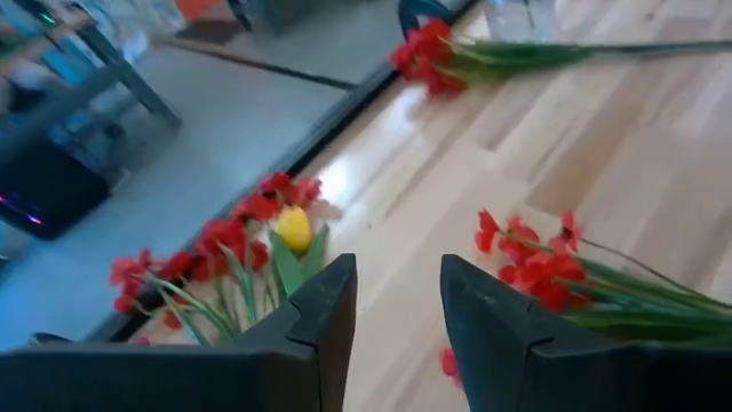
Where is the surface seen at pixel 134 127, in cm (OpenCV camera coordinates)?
(-201.7, -70.5, 316.5)

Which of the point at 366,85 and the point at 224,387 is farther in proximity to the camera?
the point at 366,85

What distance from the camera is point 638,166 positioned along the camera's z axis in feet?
0.950

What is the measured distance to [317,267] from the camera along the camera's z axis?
330 mm

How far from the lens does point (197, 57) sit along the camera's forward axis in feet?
12.399

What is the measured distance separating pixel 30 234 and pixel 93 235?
534mm

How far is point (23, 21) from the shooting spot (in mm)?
2379

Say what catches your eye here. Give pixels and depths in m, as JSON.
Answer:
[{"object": "red spray", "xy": [538, 258], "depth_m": 0.238}, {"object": "yellow bloom", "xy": [294, 230], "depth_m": 0.338}]

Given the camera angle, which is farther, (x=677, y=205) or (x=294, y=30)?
(x=294, y=30)

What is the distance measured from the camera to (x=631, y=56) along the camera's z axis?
0.369 m

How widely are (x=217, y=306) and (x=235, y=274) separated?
30 mm

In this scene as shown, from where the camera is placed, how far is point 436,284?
0.938 feet

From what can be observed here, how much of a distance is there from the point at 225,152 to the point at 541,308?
2516 millimetres

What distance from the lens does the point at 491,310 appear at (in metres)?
0.072

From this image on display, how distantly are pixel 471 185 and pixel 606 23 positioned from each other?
0.892 ft

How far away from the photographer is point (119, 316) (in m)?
0.349

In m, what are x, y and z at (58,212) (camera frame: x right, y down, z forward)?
(-2.061, 0.019, 2.439)

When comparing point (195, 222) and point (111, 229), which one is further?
point (111, 229)
